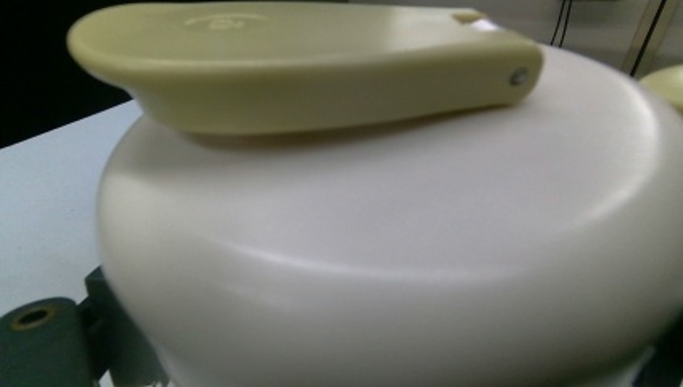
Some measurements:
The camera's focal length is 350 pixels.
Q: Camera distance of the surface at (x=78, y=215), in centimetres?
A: 22.9 cm.
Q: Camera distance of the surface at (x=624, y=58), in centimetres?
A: 106.3 cm.
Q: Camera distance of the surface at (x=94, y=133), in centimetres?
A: 33.3 cm.
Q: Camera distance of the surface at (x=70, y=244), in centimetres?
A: 20.6 cm.
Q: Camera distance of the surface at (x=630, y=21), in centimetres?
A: 101.2 cm.
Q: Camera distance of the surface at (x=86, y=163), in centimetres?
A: 28.6 cm.
